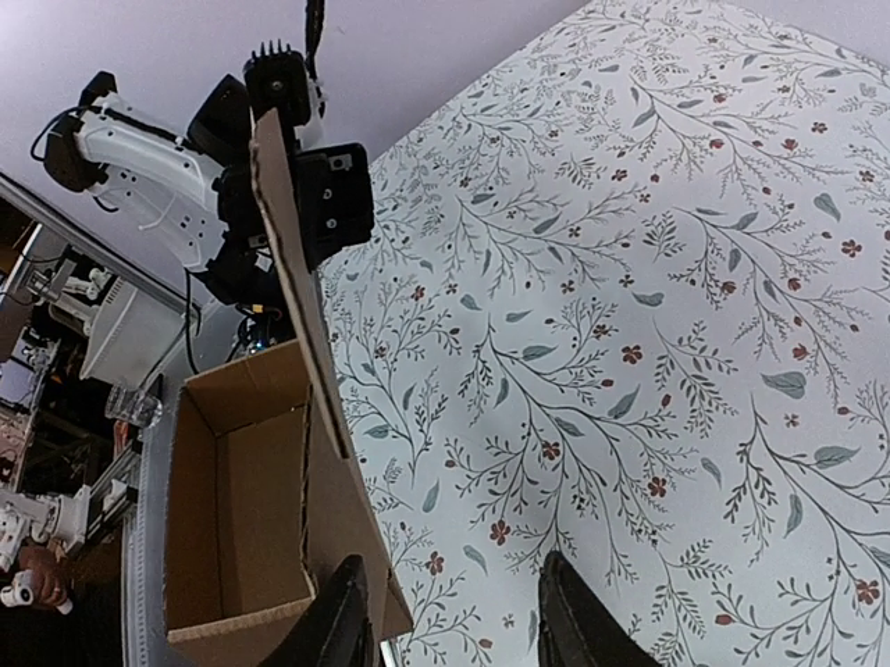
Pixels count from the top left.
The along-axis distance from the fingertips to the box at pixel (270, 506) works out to 4 in.
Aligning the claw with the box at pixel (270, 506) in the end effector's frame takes 4 in left and 4 in down.
